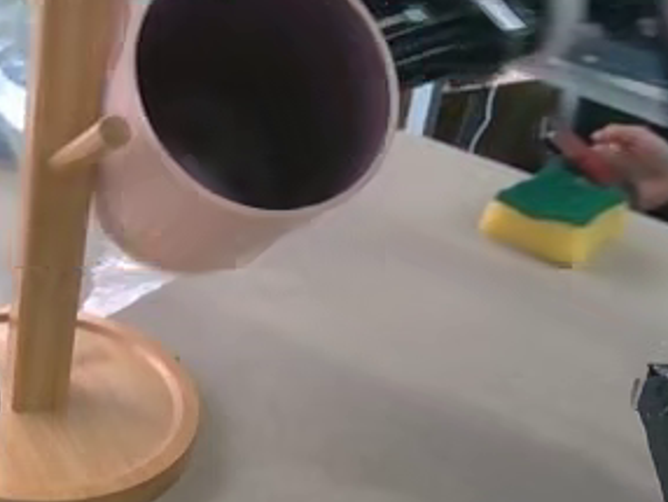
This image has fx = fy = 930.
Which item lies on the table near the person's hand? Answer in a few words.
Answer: a sponge
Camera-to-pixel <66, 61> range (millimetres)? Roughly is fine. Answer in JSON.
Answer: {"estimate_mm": 255}
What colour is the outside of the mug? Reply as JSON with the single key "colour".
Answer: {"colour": "pink"}
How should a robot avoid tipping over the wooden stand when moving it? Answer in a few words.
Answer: Keep it upright and move it slowly
